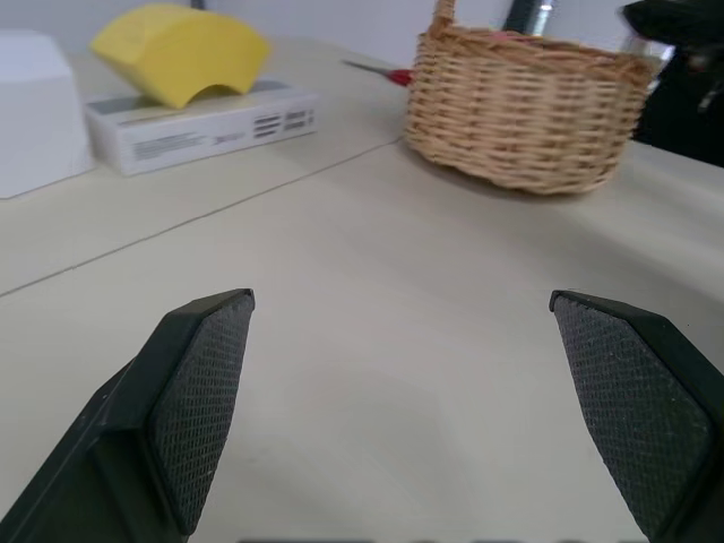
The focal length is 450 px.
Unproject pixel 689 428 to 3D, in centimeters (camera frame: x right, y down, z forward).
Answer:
(4.5, 2.1, 6.1)

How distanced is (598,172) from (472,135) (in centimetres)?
12.0

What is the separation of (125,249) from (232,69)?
7.96 inches

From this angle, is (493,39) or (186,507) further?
(493,39)

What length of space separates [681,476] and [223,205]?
0.967 feet

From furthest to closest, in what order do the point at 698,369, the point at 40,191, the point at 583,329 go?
the point at 40,191, the point at 583,329, the point at 698,369

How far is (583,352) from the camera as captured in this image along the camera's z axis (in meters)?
0.091

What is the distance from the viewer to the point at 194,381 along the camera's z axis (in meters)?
0.070

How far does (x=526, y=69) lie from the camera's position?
12.56 inches

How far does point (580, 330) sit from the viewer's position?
92 millimetres

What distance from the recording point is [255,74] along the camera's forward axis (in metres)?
0.394

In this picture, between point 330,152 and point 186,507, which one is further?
point 330,152

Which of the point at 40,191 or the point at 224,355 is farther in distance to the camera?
the point at 40,191

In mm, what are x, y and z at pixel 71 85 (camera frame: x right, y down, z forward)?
(-188, -122, 285)

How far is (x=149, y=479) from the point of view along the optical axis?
0.198ft

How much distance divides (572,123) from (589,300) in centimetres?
29.7

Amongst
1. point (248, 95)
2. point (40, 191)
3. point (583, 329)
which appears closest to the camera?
point (583, 329)

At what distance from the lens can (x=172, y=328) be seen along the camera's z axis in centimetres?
7.4

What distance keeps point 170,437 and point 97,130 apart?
330 mm

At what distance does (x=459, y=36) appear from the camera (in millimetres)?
338

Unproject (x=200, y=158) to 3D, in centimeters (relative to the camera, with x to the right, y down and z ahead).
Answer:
(-13.3, -9.4, 36.6)

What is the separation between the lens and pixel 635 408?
72mm

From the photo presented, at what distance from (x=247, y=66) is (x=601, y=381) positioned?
387 mm
